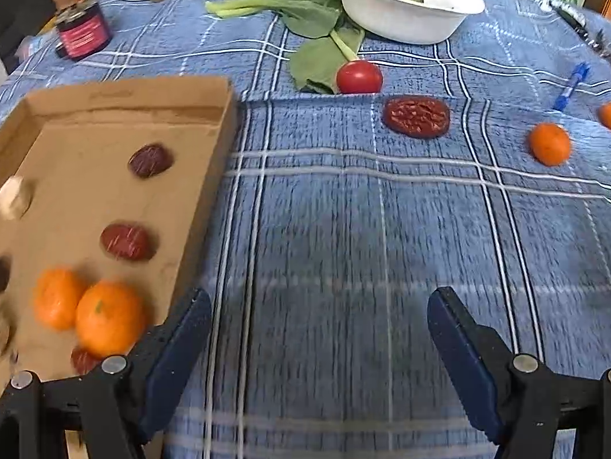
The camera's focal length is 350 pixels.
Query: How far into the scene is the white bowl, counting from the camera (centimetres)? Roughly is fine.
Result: Looks like 26 centimeters.
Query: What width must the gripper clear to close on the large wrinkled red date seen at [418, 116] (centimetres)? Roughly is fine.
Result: Somewhere near 3 centimeters.
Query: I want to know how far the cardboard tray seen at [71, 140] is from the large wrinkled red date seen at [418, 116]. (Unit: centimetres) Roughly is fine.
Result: Looks like 26 centimeters.
